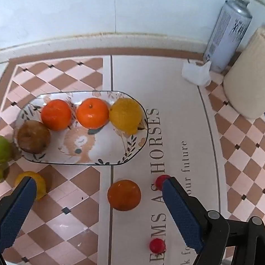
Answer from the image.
The spot at (182, 43) is more remote from the camera than the leaf-patterned plate seen at (100, 150) by 12.9 cm.
Relative to the camera, the spot at (165, 3) sits at a depth of 33.6 cm.
The distance from the camera to the crumpled tissue seen at (196, 73) is 42.6 cm.
Between the brown fruit seen at (33, 136) and the spot at (20, 218), the more distant from the lens is the brown fruit seen at (33, 136).
